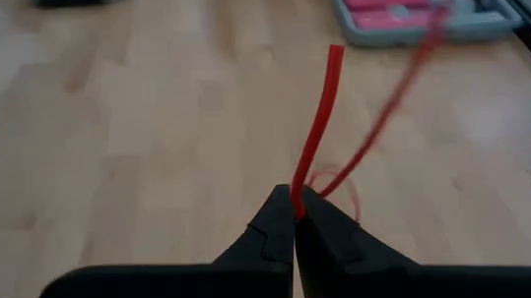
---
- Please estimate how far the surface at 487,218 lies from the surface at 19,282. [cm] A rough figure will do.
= 36
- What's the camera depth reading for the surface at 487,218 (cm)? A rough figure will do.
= 26
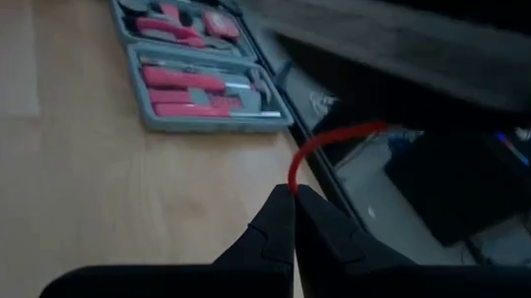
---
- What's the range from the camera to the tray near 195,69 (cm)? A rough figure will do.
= 41
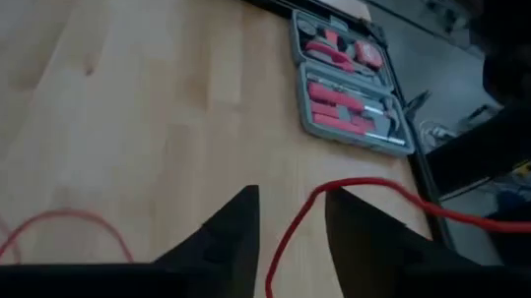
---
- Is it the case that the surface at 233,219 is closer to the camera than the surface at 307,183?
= yes
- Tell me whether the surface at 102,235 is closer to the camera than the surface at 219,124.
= yes
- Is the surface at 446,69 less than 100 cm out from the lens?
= no
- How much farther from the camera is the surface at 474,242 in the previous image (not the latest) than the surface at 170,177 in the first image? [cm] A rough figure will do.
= 180
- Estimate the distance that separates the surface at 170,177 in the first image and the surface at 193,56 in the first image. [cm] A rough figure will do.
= 16
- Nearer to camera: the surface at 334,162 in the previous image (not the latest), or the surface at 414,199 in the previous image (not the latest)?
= surface at 334,162 in the previous image (not the latest)
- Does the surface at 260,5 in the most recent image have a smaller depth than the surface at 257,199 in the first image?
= no
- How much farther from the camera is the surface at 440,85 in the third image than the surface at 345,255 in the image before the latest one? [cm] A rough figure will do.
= 249
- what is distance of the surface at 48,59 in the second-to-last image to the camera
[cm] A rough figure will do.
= 33
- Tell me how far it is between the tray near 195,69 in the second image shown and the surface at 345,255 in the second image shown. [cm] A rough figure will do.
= 39
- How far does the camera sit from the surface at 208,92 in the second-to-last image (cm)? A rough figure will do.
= 40
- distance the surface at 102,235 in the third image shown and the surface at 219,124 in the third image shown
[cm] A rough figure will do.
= 18
